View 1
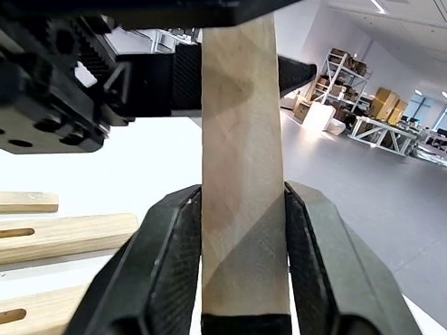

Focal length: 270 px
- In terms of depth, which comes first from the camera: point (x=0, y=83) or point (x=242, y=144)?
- Point (x=0, y=83)
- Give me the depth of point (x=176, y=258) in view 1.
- 2.7 inches
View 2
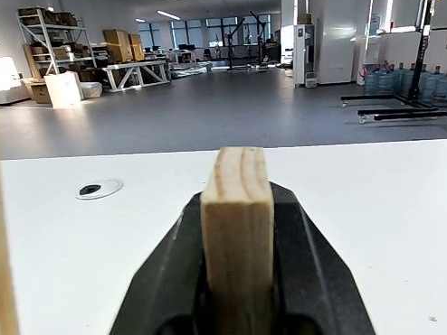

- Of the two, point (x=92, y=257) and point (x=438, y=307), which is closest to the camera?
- Point (x=438, y=307)
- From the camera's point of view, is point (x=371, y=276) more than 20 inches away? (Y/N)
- N
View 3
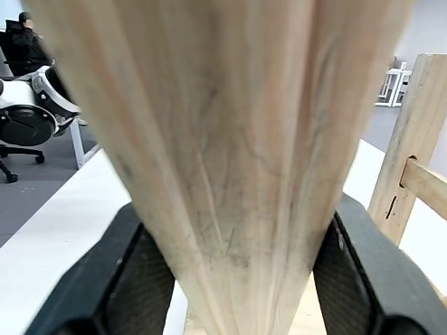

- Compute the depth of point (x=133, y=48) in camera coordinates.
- 1.7 inches
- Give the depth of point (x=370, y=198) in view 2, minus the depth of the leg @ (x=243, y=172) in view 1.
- 7.9 inches
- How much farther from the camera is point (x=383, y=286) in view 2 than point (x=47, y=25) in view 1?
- 4.0 inches
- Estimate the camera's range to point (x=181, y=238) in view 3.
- 2.5 inches
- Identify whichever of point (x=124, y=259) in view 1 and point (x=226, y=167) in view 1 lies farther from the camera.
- Point (x=226, y=167) in view 1
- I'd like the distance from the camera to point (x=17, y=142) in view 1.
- 4.0 inches
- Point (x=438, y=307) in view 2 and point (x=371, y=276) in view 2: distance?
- 1.7 inches
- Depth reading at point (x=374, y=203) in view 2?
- 11.4 inches
